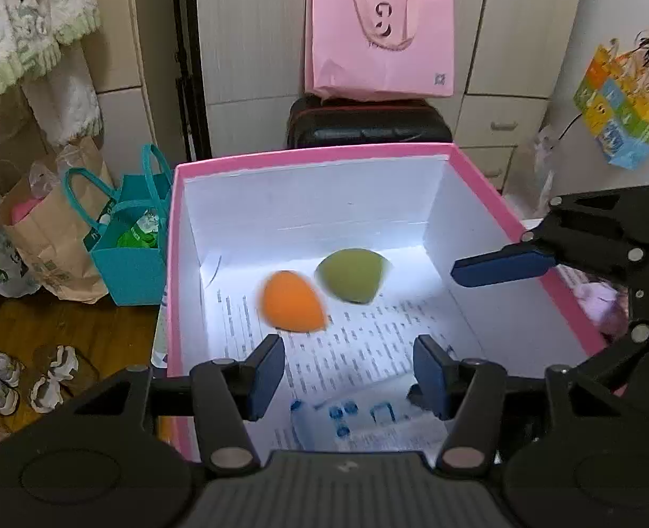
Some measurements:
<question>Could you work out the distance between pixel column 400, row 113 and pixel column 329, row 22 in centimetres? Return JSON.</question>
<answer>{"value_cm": 25.2}</answer>
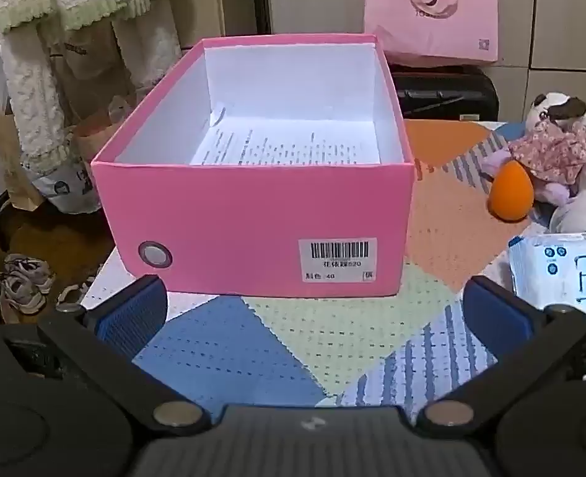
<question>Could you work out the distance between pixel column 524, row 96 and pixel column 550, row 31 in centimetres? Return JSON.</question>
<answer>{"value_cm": 20.2}</answer>
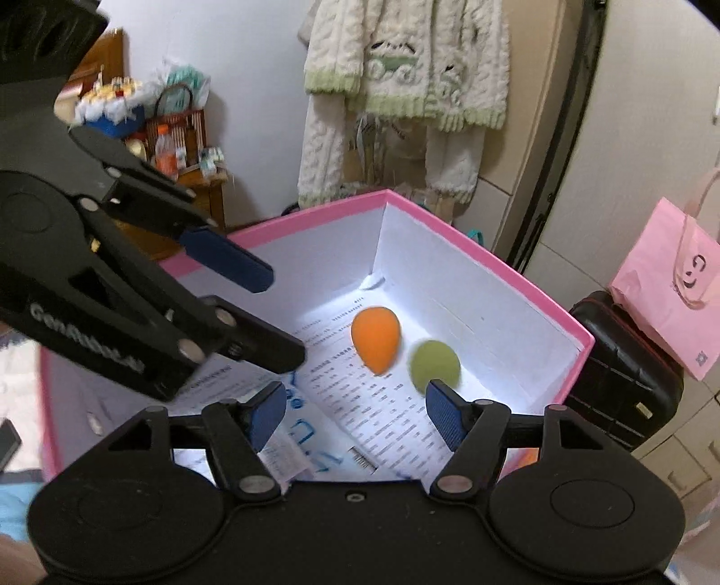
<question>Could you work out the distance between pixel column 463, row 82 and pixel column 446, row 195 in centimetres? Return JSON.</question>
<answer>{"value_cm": 40.3}</answer>
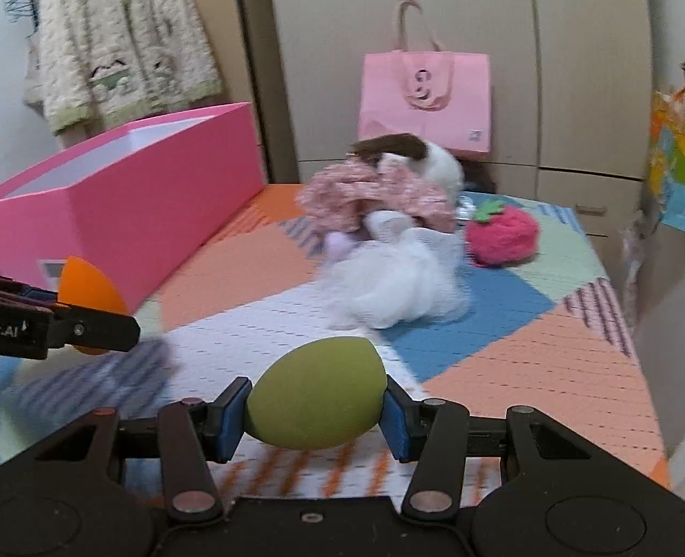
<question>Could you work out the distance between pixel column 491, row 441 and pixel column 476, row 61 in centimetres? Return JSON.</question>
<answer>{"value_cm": 95.6}</answer>
